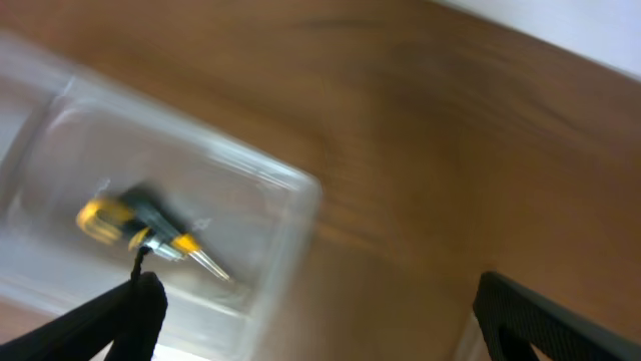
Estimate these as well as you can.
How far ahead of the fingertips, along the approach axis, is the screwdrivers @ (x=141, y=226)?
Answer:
around 23.6 centimetres
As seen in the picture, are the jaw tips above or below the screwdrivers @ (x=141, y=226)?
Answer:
below
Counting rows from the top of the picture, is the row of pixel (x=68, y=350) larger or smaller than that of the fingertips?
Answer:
larger
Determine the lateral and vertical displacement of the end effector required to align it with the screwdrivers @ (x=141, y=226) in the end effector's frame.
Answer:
left: 20.0 centimetres, then down: 12.8 centimetres
